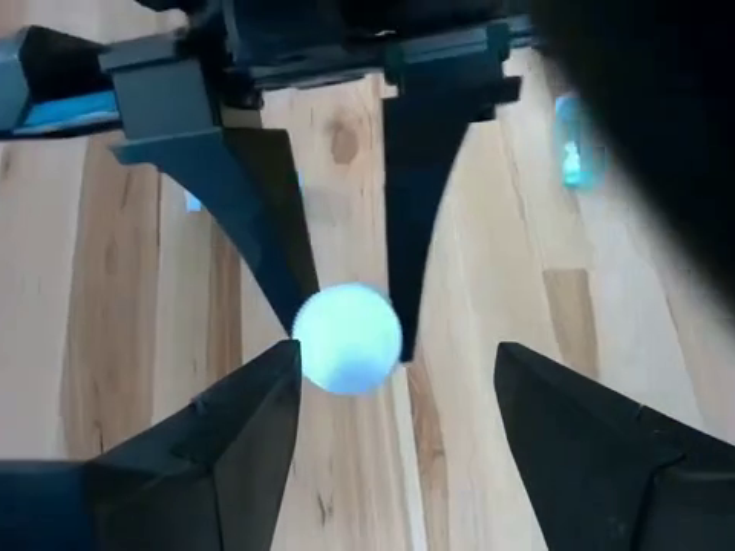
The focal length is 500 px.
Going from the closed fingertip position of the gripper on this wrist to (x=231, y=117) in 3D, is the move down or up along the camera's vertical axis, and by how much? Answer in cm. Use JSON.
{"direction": "up", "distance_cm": 6.0}

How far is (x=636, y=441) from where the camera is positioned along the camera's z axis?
64 millimetres

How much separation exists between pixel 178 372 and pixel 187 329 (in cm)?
2.3

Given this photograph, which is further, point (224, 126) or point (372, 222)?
point (372, 222)

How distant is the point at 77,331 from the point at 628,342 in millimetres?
313

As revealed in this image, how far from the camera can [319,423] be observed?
25.7 cm

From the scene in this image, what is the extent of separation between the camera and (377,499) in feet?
0.817

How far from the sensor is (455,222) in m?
0.311

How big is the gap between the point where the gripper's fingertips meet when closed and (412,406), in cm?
16.7

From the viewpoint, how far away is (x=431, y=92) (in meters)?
0.115

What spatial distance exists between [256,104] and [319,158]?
0.172m

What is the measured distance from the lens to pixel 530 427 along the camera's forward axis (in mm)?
89

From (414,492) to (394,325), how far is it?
172 millimetres

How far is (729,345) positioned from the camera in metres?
0.315

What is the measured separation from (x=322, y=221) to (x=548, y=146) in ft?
0.557

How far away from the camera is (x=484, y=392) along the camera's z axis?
0.278 m

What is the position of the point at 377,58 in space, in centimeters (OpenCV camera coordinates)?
(0.2, -5.2, 12.0)

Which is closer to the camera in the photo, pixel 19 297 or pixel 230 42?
pixel 230 42

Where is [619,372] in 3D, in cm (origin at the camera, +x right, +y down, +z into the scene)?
(15.1, 5.8, 29.6)

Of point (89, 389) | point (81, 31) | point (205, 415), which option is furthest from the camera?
point (81, 31)

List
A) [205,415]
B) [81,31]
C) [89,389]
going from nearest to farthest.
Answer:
[205,415] < [89,389] < [81,31]

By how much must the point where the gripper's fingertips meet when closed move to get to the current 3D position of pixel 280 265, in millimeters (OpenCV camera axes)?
(-32, -23, 23)

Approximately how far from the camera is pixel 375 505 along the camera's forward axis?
24.8 cm

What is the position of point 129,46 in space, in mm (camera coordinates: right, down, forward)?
(-55, -53, 114)

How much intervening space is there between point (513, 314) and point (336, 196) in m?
0.128

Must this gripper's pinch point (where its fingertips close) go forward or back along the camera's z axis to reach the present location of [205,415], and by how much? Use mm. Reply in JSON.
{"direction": "back", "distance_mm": 40}
